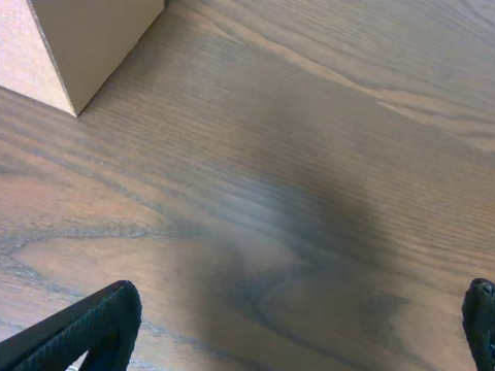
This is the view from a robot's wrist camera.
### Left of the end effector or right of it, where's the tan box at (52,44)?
Left.

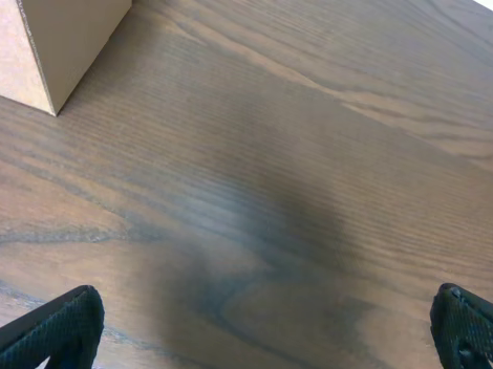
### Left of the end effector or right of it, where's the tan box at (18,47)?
Left.

